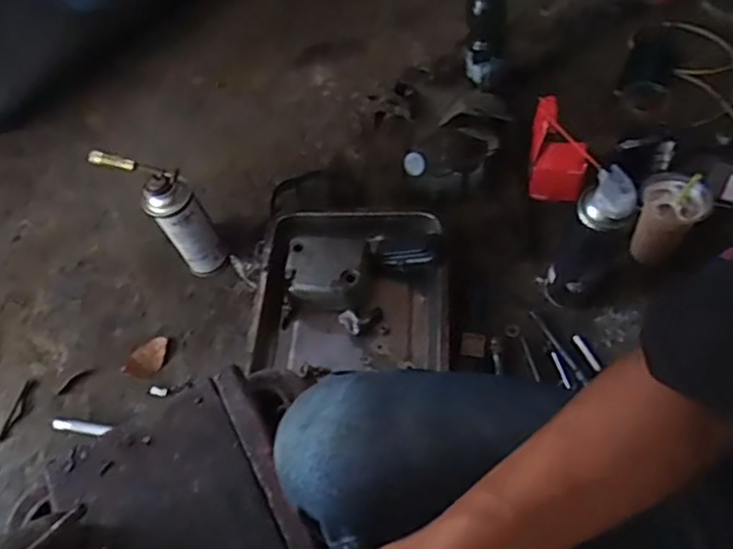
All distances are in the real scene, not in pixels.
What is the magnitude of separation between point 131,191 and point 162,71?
1.185 ft

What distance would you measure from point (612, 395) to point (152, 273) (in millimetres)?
784

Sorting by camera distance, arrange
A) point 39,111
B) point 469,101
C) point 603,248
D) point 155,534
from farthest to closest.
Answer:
point 39,111, point 469,101, point 603,248, point 155,534

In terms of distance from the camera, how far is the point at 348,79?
116.0cm

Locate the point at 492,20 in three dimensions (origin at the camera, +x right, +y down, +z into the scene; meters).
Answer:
(0.199, -0.402, 0.991)

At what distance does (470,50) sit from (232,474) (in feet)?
2.586

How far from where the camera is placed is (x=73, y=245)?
1044 mm

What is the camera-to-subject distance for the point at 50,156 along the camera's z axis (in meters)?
1.154

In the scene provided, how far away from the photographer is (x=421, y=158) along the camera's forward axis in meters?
0.853

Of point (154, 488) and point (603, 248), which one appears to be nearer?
point (154, 488)

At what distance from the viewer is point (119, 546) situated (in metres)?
0.474

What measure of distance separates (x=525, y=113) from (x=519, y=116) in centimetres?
1.1

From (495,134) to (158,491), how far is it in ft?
2.353

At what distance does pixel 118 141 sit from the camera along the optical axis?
3.820 feet

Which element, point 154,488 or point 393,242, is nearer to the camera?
point 154,488

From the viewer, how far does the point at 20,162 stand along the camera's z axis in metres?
1.148

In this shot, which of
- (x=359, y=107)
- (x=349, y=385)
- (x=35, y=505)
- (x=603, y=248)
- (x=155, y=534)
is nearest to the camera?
(x=349, y=385)

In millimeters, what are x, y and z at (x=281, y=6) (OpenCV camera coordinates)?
(-185, -585, 1369)

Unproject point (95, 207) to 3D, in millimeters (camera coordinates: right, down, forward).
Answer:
(-473, -116, 1092)

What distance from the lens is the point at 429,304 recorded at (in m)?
0.855

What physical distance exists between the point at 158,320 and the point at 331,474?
0.640 metres

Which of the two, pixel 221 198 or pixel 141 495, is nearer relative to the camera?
pixel 141 495

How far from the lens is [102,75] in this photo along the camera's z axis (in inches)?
51.49
